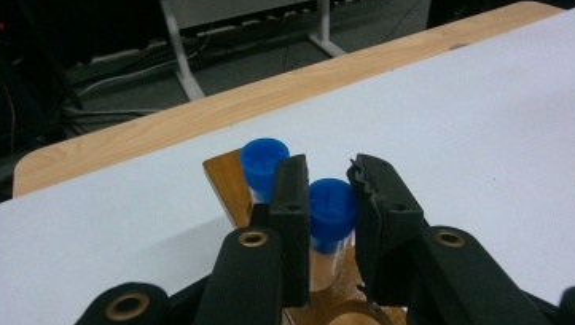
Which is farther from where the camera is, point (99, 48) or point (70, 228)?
point (99, 48)

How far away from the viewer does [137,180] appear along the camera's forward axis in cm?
29.1

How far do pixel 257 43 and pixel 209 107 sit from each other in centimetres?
167.0

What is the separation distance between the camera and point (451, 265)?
0.061 metres

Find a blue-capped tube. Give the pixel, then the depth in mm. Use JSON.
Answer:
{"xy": [330, 206], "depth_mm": 90}

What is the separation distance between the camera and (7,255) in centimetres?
24.4

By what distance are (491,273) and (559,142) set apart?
0.312 meters

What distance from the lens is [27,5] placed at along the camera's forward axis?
1.121m

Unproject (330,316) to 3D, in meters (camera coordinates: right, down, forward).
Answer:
(0.012, 0.042, 0.093)

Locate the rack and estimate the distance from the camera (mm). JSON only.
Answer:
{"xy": [225, 174], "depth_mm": 163}

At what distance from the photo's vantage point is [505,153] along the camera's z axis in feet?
0.944

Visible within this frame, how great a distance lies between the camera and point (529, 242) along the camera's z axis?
0.221 m

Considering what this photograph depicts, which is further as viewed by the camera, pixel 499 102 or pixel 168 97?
pixel 168 97

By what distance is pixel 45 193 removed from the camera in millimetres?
287

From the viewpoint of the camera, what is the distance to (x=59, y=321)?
205 millimetres

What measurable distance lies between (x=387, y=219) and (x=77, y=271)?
0.233 m

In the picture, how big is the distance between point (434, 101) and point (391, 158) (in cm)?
10.4

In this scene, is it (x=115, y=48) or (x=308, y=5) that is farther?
(x=308, y=5)

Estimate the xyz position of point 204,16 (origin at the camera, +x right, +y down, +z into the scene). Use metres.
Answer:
(-0.368, -0.650, 1.575)
